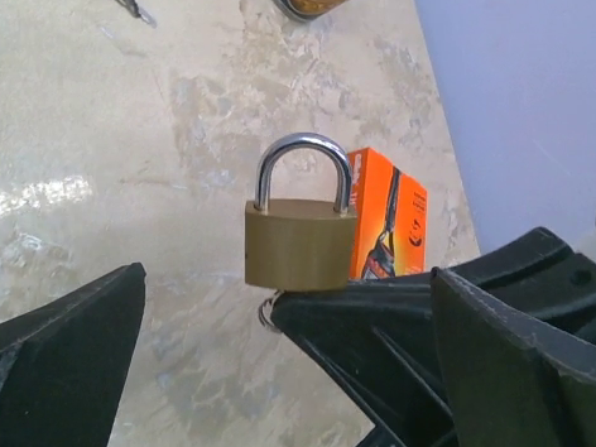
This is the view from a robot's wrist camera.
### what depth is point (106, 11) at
286 millimetres

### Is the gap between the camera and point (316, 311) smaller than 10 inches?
yes

